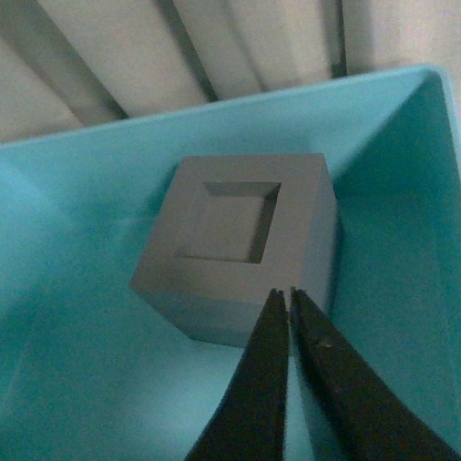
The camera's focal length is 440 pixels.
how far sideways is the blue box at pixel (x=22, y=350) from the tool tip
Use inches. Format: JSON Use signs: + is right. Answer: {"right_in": -6.8}
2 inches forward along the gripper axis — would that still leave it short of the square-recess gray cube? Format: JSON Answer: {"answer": true}
